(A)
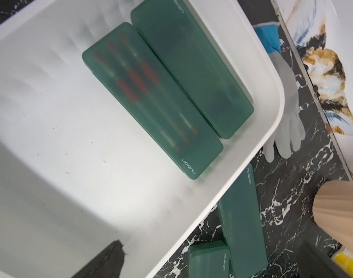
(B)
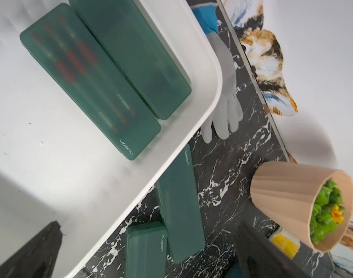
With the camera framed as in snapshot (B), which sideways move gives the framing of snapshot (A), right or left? Left.
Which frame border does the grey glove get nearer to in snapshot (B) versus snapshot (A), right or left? Left.
